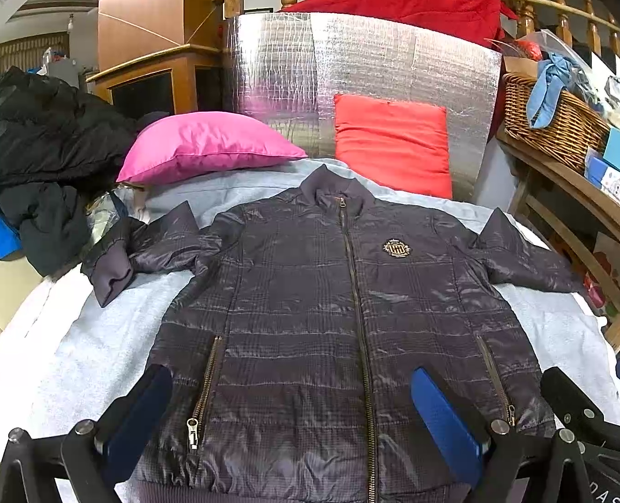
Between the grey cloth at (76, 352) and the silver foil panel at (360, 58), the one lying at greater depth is the silver foil panel.
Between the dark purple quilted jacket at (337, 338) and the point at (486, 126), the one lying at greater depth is the point at (486, 126).
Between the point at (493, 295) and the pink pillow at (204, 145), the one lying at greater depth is the pink pillow at (204, 145).
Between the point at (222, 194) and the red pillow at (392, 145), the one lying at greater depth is the red pillow at (392, 145).
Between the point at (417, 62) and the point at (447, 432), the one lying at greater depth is the point at (417, 62).
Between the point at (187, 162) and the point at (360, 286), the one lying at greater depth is the point at (187, 162).
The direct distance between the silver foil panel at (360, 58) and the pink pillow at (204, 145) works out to 69 cm.
